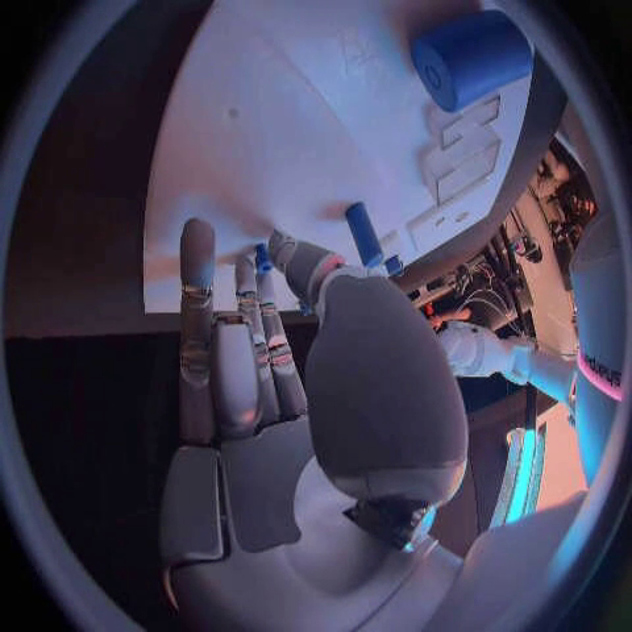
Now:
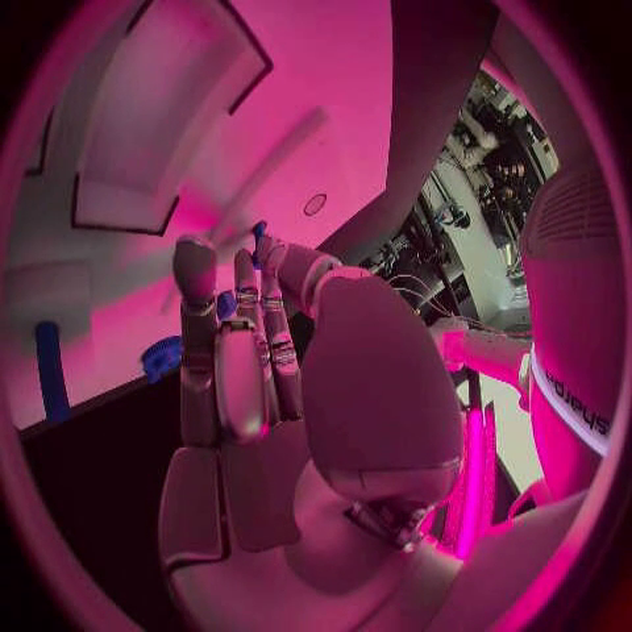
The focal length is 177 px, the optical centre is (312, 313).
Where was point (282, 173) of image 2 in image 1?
[460, 199]
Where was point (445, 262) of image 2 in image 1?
[519, 288]
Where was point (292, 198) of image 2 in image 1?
[455, 212]
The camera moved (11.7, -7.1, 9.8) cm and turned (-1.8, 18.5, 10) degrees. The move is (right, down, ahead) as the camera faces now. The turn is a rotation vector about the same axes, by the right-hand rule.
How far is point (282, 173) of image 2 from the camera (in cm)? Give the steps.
In image 1: (460, 199)
Lens distortion: too large to triangulate
Depth ≈ 9.5 cm
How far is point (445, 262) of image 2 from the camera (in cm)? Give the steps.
In image 1: (519, 288)
Lens distortion: too large to triangulate
Depth ≈ 51.1 cm
